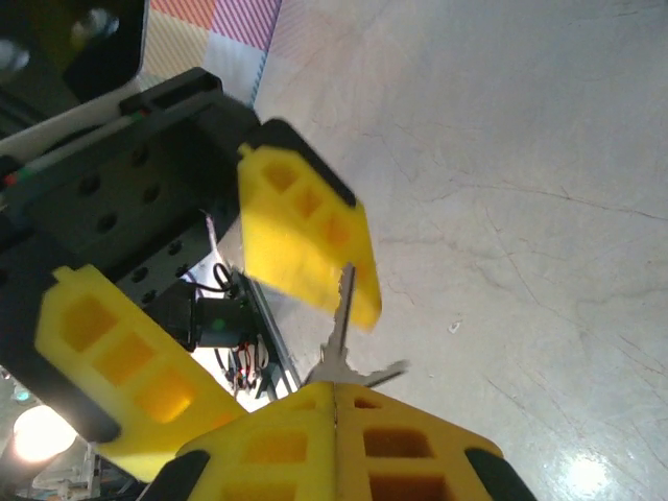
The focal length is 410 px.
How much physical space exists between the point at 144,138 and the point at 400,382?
0.22m

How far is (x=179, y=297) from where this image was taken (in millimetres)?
465

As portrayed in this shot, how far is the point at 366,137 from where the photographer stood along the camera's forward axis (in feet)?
1.13

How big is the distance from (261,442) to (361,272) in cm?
6.3

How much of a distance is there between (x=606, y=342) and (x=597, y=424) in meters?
0.03

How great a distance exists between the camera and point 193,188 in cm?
14.4

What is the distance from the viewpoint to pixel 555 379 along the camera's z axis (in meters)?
0.18

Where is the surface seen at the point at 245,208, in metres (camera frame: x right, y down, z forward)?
(-0.027, -0.014, 0.134)

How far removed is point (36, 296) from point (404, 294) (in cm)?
22.3

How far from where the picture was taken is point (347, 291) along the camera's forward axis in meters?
0.12

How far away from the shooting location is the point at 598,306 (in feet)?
0.56

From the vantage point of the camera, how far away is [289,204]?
123 millimetres

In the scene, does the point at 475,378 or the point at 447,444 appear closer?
the point at 447,444

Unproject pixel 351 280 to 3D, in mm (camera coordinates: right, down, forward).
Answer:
(6, 8, 118)

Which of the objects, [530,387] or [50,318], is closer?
[50,318]

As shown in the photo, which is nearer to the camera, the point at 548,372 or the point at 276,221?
the point at 276,221

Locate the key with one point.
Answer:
[341,314]

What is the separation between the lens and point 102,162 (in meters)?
0.11
